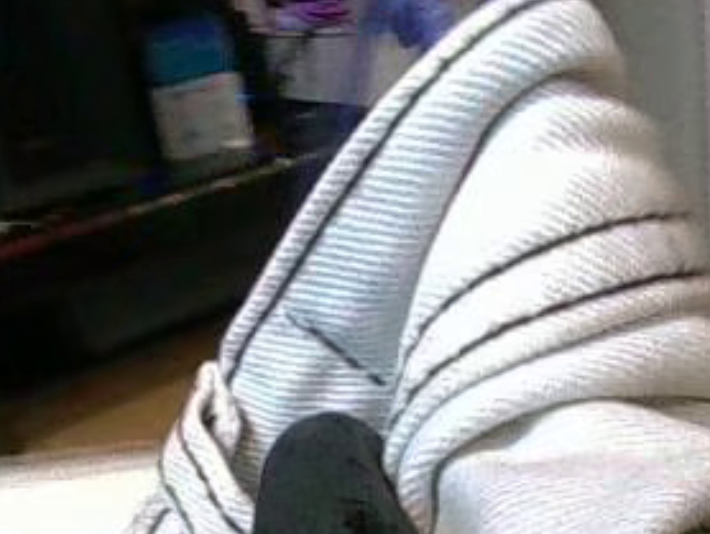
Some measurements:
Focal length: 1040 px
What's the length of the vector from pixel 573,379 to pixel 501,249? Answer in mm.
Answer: 14 millimetres
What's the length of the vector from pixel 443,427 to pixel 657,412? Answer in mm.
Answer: 17 millimetres
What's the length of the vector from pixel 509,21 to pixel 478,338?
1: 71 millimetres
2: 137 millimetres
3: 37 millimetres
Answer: 3
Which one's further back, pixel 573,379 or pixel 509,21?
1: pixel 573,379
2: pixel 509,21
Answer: 2
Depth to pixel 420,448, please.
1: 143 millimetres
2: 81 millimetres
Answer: 2
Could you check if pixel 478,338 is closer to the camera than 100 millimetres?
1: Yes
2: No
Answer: 1
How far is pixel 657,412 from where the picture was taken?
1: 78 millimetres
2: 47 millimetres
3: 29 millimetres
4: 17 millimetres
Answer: 1
